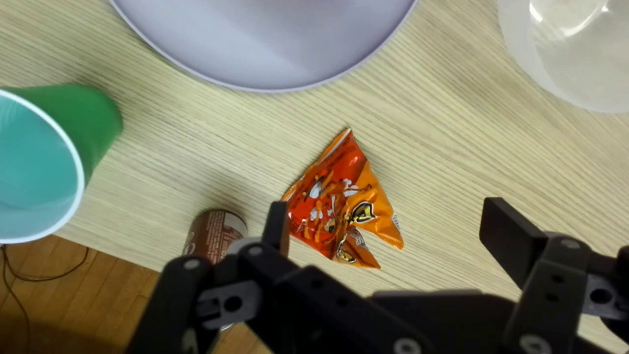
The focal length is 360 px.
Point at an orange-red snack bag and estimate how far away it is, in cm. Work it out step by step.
Position in the image: (337, 200)
Edges: (312, 164), (364, 266)
Apparent size = sqrt((364 - 312)^2 + (266 - 164)^2) = 114 px
Actual size ≈ 10.6 cm
Depth = focal length * actual size / apparent size = 360 * 10.6 / 114 = 33.5 cm
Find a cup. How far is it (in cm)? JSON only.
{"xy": [60, 119], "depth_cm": 19.7}
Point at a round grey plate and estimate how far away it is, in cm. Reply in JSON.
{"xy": [265, 45], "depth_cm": 29.8}
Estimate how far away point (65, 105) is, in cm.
22.0
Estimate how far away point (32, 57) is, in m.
0.279
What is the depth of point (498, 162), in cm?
38.3
